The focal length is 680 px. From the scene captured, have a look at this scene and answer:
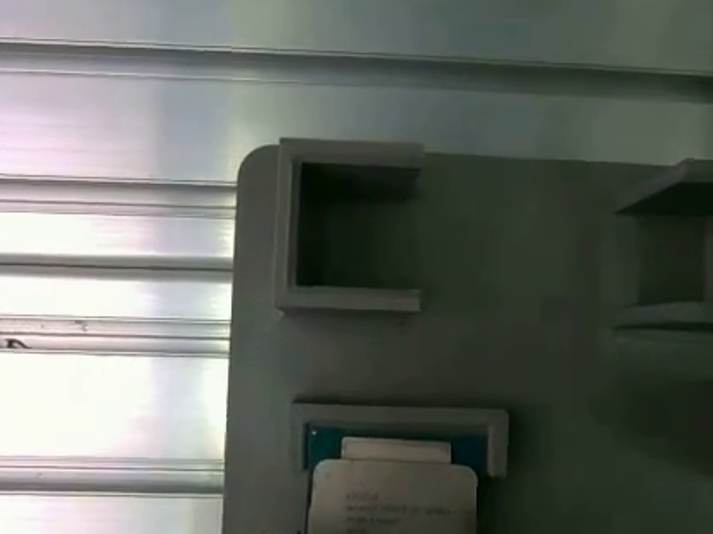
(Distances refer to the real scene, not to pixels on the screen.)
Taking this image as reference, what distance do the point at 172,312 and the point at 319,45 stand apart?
89 mm

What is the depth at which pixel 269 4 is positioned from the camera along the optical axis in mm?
202

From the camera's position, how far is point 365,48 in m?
0.202

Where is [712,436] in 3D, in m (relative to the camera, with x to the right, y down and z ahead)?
(0.102, 0.049, 0.188)

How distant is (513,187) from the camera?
0.193 meters

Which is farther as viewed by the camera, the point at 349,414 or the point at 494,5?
the point at 494,5

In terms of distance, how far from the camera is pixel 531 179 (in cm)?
19.4

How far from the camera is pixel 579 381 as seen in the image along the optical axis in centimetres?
18.8

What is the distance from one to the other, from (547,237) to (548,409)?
49mm

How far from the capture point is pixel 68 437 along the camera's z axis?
189 millimetres

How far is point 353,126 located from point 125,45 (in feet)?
0.229

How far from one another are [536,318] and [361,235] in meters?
0.055

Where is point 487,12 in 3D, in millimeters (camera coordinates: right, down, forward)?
(39, -76, 204)

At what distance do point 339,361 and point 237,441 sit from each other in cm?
3.6

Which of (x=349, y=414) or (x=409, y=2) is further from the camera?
(x=409, y=2)

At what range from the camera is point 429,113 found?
0.657ft

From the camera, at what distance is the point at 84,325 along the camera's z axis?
0.632 ft

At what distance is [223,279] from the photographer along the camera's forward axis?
194mm

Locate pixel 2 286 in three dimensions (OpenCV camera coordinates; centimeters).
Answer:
(-10.1, 0.6, 19.3)

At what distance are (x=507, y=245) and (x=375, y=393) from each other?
0.184ft
